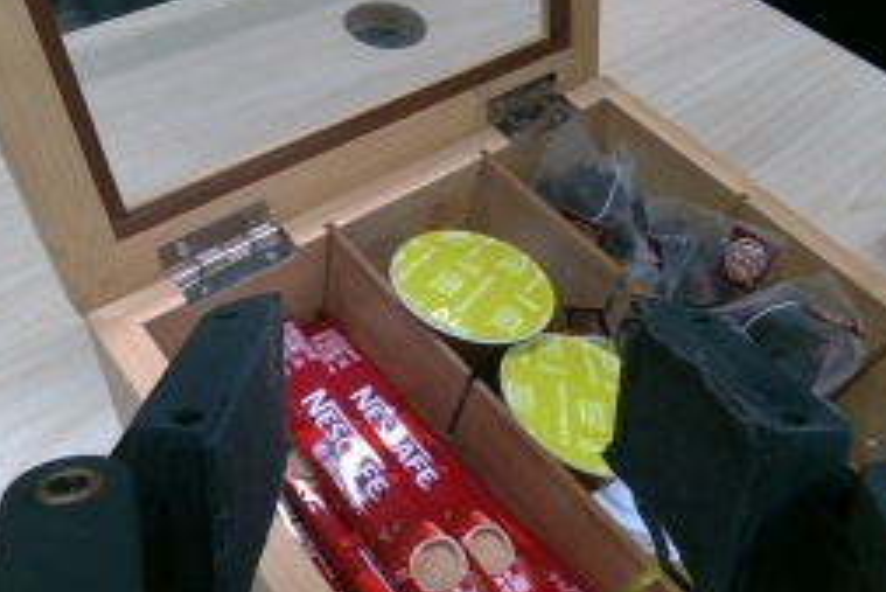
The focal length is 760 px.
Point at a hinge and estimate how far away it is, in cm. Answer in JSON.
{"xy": [236, 246], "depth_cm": 23.9}
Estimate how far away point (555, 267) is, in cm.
27.2
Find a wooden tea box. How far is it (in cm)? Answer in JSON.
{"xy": [236, 155], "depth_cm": 23.8}
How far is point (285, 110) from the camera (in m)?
0.245
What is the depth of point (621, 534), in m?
0.195
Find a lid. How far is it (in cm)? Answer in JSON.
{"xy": [239, 85], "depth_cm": 23.6}
